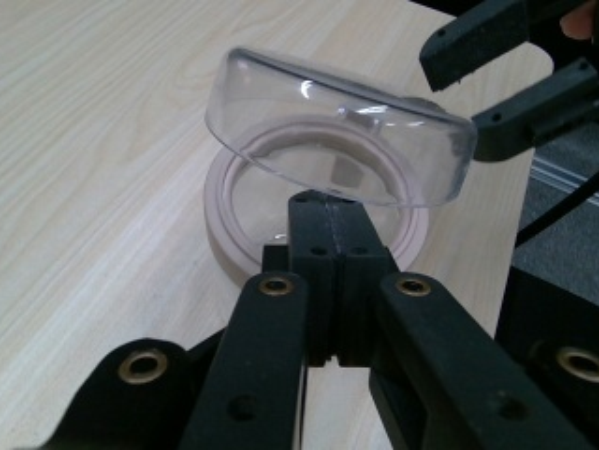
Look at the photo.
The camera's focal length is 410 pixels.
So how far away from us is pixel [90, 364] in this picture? 19.3 cm.
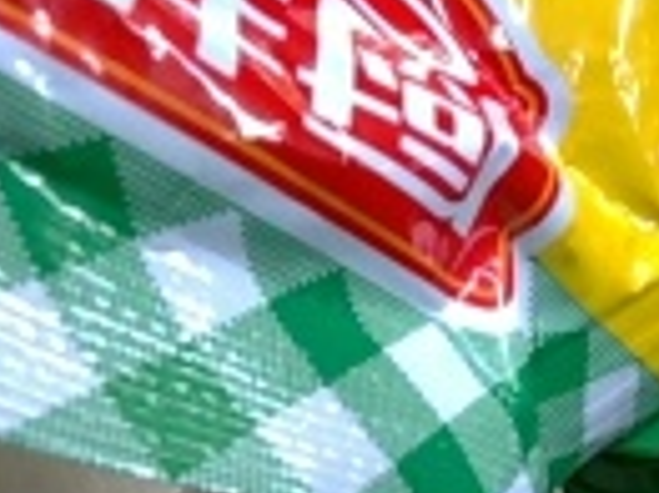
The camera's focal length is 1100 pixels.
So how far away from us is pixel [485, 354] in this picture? 7.0 cm.
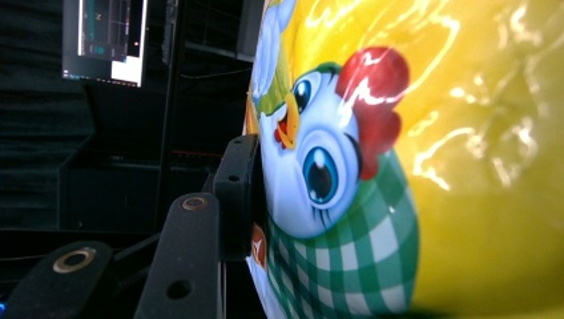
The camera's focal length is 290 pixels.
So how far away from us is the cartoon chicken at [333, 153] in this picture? 6.3 cm.
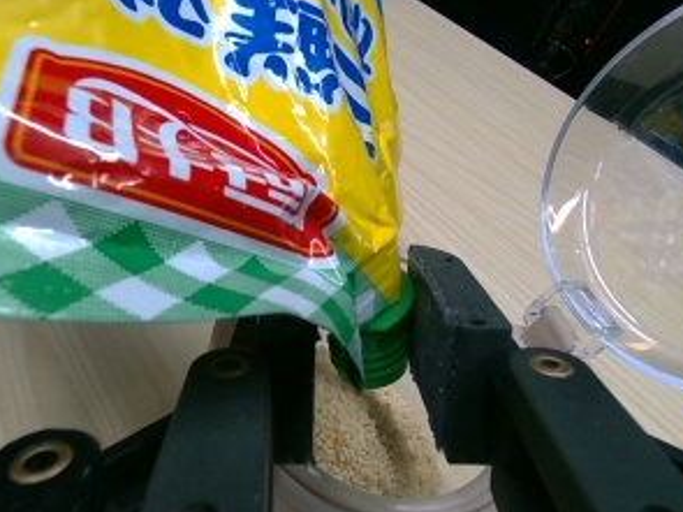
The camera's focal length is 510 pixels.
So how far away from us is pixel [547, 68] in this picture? 182.2 cm.
